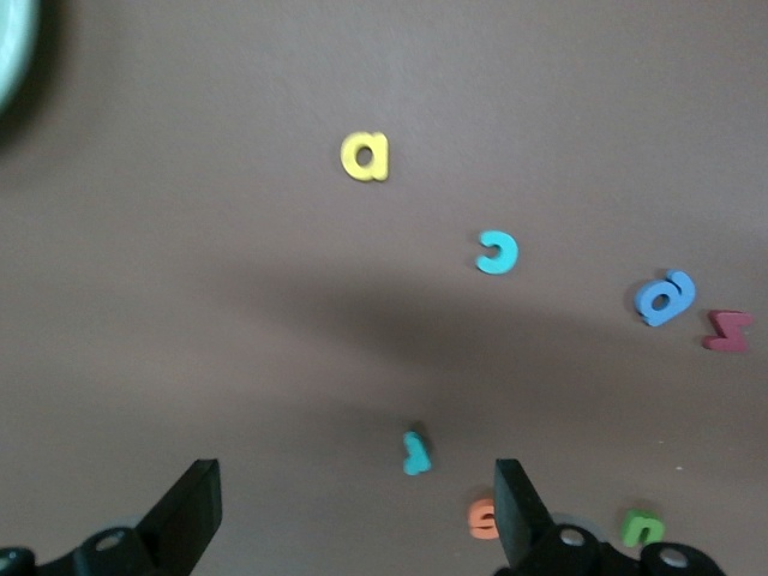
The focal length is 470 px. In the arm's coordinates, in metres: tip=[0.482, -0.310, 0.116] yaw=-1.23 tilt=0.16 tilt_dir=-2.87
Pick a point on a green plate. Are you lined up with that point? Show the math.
Green plate: pixel (25, 35)
Where the gripper would land: (372, 344)
Gap right in the image ≈ -0.162 m
Gap up in the image ≈ 0.171 m
Image right, in the arm's axes = (cos(yaw), sin(yaw)) = (cos(-1.23), sin(-1.23)) = (0.334, -0.942)
Image up, in the arm's axes = (-sin(yaw), cos(yaw)) = (0.942, 0.334)
Move = gap right · image right + gap up · image up = -0.162 · (0.334, -0.942) + 0.171 · (0.942, 0.334) = (0.107, 0.210) m
Target = tip + move = (0.482, -0.310) + (0.107, 0.210) = (0.589, -0.100) m
Length of the move = √(0.107² + 0.210²) = 0.236 m
Lined up (within 0.02 m)? 0.236 ≥ 0.02, so no
